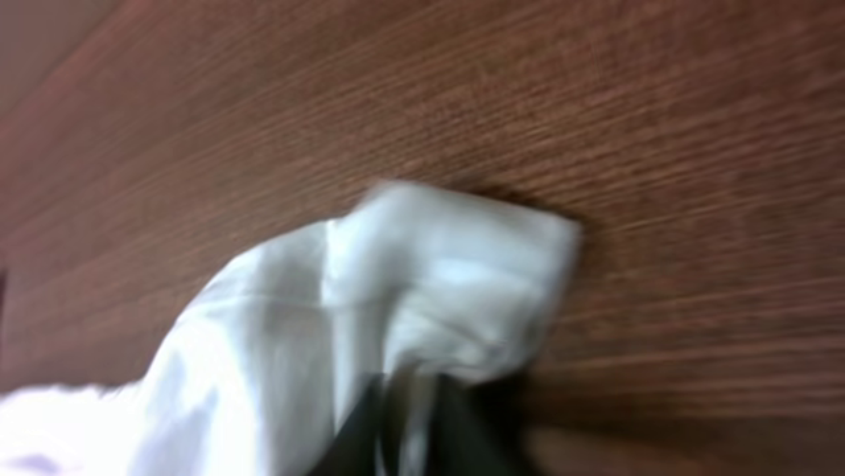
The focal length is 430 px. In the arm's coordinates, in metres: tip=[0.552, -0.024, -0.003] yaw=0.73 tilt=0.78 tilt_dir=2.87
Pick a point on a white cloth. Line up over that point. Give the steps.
White cloth: pixel (398, 291)
Going straight down, the gripper lands at: (433, 389)
Error right in the picture ≈ -0.006 m
Error up in the picture ≈ 0.023 m
Picture right, in the arm's axes = (cos(yaw), sin(yaw)) = (cos(0.73), sin(0.73)) = (0.745, 0.667)
Picture up, in the arm's axes = (-sin(yaw), cos(yaw)) = (-0.667, 0.745)
Move = error right · picture right + error up · picture up = -0.006 · (0.745, 0.667) + 0.023 · (-0.667, 0.745) = (-0.020, 0.013) m
New position = tip + move = (0.552, -0.024) + (-0.020, 0.013) = (0.532, -0.011) m
Distance to move = √((-0.020)² + 0.013²) = 0.024 m
Lined up already (within 0.02 m)? 0.024 ≥ 0.02, so no
